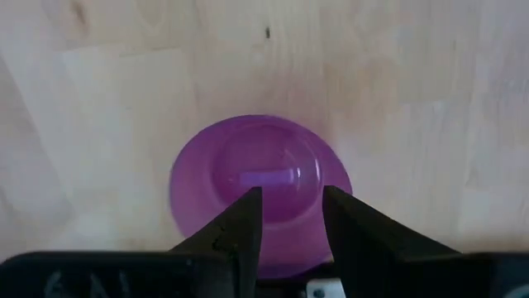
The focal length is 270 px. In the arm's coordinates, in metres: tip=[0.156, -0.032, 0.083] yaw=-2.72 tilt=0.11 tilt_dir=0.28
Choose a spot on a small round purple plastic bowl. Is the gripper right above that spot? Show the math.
Small round purple plastic bowl: at (254, 150)
Going straight down, the gripper lands at: (293, 135)
Gap right in the image ≈ -0.028 m
Gap up in the image ≈ -0.011 m
Image right, in the arm's axes = (cos(yaw), sin(yaw)) = (cos(-2.72), sin(-2.72)) = (-0.912, -0.409)
Image up, in the arm's axes = (-sin(yaw), cos(yaw)) = (0.409, -0.912)
Move = gap right × image right + gap up × image up = -0.028 × (-0.912, -0.409) + (-0.011) × (0.409, -0.912) = (0.021, 0.021) m
Goal = tip + move = (0.156, -0.032) + (0.021, 0.021) = (0.177, -0.011) m
Length of the move = √(0.021² + 0.021²) = 0.030 m
Lined up (within 0.02 m)? 0.030 ≥ 0.02, so no
